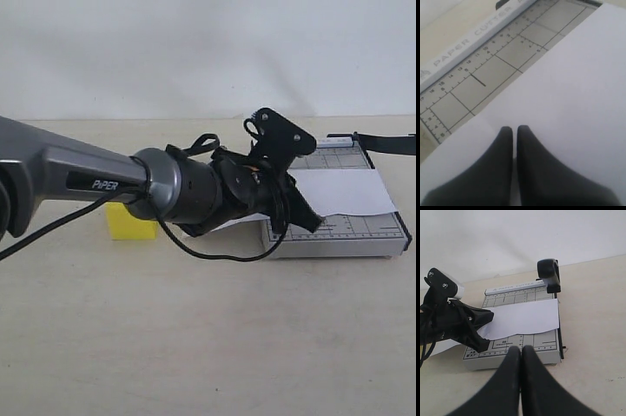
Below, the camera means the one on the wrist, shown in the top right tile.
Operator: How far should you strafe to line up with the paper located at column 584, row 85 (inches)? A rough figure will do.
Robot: right by 2 in
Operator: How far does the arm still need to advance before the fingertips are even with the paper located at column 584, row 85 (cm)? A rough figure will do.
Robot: ~3 cm
